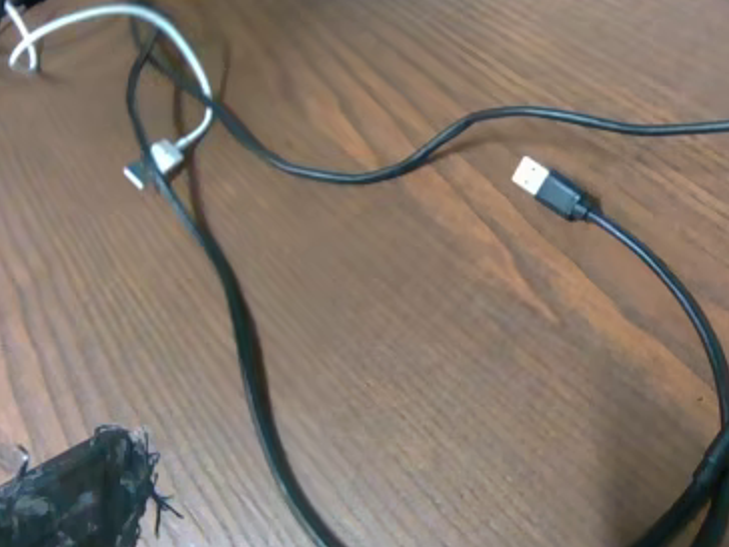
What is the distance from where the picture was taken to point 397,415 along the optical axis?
23.9 cm

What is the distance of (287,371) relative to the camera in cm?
26.0

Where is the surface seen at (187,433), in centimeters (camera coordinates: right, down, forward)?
(-6.5, 6.0, 25.7)

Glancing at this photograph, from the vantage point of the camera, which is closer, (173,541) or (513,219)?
(173,541)

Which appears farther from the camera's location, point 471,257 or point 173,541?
point 471,257

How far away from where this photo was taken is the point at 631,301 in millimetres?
237

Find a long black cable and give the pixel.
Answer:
(669,281)

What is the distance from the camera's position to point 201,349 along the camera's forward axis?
0.277 metres

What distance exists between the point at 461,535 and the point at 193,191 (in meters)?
0.205

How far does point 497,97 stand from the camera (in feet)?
1.017

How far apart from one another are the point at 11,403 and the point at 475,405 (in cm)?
19.0

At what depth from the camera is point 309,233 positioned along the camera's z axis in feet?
0.966

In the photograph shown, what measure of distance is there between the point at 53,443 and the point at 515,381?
0.180m

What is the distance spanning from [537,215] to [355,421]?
0.112 meters

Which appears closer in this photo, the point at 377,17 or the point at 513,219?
the point at 513,219

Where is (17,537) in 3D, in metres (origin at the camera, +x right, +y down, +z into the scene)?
(-0.037, 0.029, 0.077)

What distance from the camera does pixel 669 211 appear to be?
0.826ft

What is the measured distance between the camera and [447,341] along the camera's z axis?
24.9 cm

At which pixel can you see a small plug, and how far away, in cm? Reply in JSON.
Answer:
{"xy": [551, 191], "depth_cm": 26.2}
